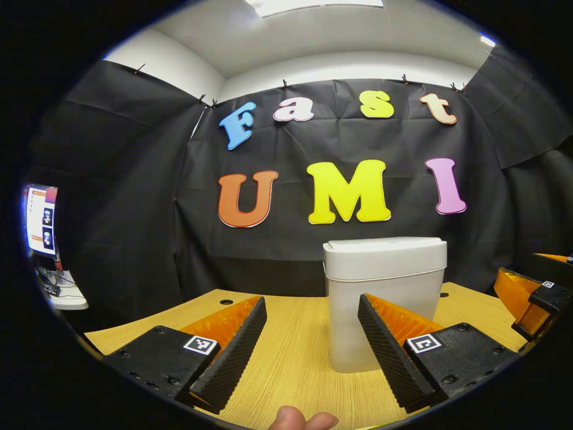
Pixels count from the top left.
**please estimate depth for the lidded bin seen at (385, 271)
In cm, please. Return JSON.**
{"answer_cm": 20}

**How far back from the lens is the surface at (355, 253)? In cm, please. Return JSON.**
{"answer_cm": 21}

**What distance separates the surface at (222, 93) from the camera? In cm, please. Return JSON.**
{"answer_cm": 105}

